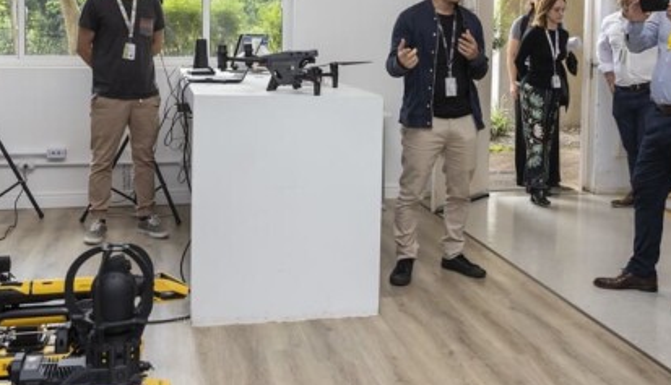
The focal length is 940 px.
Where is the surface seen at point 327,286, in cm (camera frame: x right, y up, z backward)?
(-4, -42, -426)

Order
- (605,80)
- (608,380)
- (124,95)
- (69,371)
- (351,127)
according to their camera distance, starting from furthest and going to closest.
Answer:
1. (605,80)
2. (124,95)
3. (351,127)
4. (608,380)
5. (69,371)

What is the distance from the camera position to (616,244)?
231 inches

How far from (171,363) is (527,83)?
4333 millimetres

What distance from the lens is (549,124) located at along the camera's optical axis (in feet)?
23.8

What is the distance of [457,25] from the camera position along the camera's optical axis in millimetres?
4834

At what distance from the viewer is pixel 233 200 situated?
4080 mm

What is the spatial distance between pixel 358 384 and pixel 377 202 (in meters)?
1.00

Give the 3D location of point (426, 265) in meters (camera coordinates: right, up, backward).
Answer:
(0.50, -0.40, -5.21)

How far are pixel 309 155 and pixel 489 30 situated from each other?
3322mm

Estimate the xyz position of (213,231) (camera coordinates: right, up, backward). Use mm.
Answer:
(-521, -166, -4080)

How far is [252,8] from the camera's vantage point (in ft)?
23.4

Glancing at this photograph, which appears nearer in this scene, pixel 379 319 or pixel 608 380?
pixel 608 380

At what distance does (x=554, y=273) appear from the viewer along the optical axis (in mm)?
5081

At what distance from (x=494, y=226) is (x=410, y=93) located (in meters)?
1.84

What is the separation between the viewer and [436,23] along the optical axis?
188 inches

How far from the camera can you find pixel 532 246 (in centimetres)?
575

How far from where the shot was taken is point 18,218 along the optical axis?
6.43 meters

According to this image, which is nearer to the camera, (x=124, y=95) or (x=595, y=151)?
(x=124, y=95)

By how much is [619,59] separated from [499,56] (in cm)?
434

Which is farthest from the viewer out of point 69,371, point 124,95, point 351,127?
point 124,95

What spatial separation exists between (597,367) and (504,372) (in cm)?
37

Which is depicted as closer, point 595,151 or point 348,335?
point 348,335
